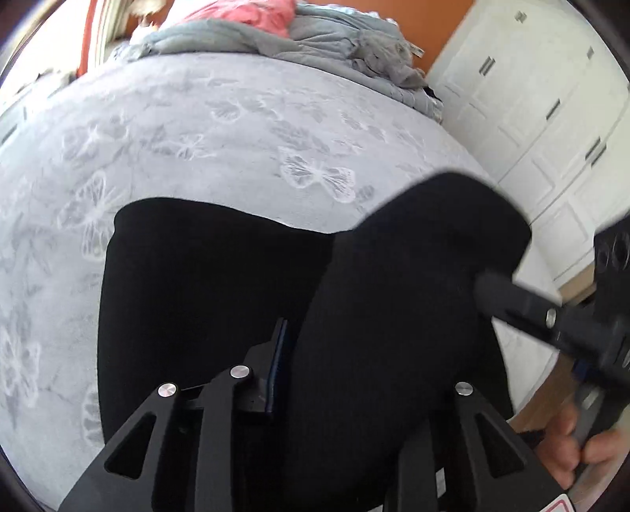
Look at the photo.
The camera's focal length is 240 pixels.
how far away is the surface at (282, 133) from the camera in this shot About 33.6 cm.
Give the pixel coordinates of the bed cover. (236, 137)
